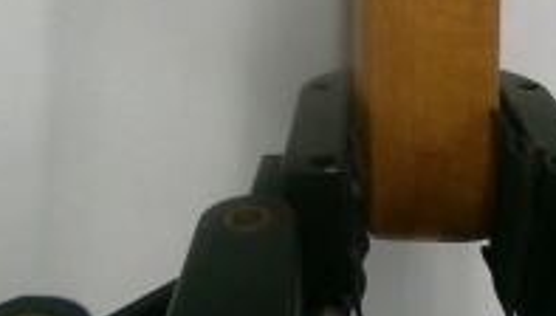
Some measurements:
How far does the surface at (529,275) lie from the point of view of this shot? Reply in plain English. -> Estimated at 7.9 cm.
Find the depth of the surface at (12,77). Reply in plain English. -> Roughly 17.4 cm.
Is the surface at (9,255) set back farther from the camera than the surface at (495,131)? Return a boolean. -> true
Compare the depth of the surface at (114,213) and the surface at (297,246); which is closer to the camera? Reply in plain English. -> The surface at (297,246) is nearer the lens.
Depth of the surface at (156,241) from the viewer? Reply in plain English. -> The surface at (156,241) sits about 18.9 cm away.
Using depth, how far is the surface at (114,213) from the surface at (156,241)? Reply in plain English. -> 1.5 cm or so.
